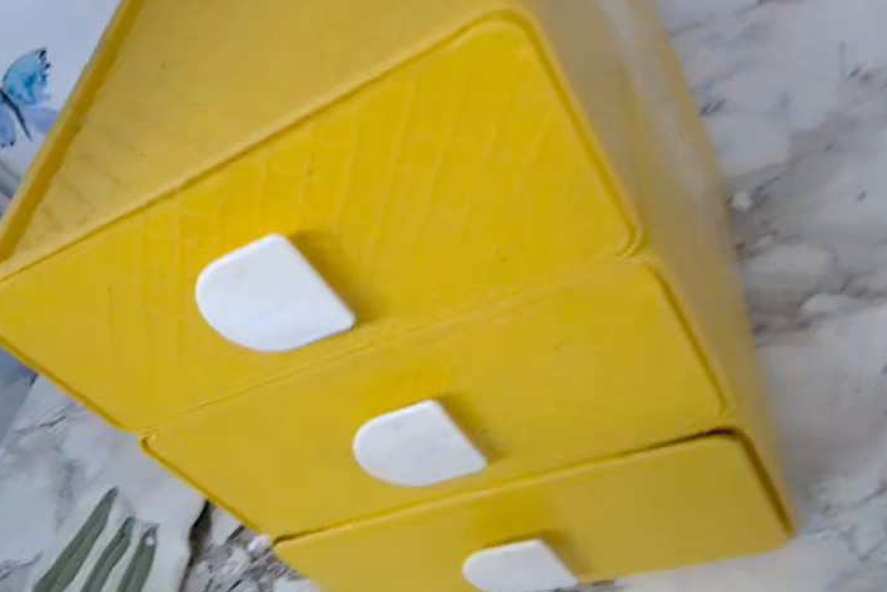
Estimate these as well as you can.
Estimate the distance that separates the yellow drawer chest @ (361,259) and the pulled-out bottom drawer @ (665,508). roughly 144 mm
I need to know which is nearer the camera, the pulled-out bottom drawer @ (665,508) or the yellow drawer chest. the yellow drawer chest
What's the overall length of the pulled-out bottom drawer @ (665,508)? roughly 178 mm
